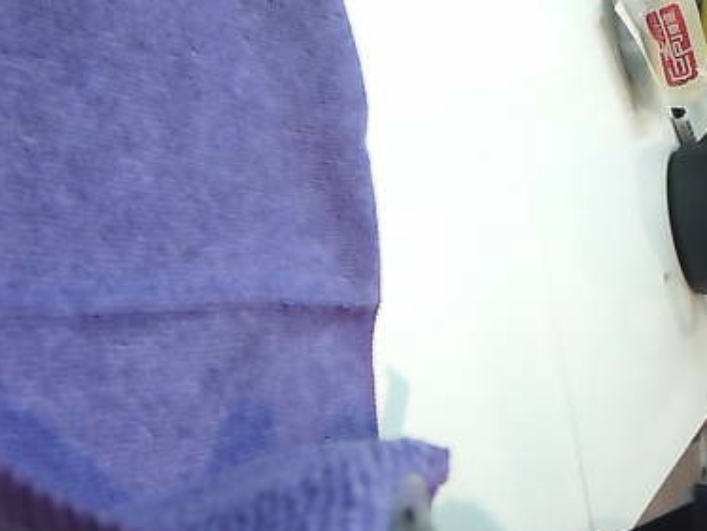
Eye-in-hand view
Along the viewing direction, how far away is pixel (x=53, y=135)?
Seen from the camera, pixel (x=53, y=135) lies at a depth of 25.2cm.
Between pixel (x=687, y=36) and pixel (x=148, y=148), which is at greater depth?
For pixel (x=687, y=36) versus pixel (x=148, y=148), the deeper object is pixel (x=687, y=36).
Less than 40cm from the camera: is that where pixel (x=125, y=422) is?
Yes.
